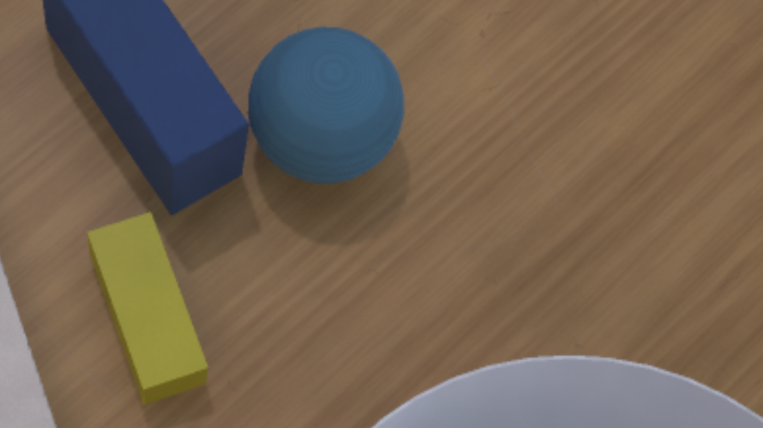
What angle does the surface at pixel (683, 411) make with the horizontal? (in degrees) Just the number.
88

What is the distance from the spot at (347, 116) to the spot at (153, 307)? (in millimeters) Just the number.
95

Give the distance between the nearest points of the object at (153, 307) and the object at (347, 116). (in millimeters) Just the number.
46

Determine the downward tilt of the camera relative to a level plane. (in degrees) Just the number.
68

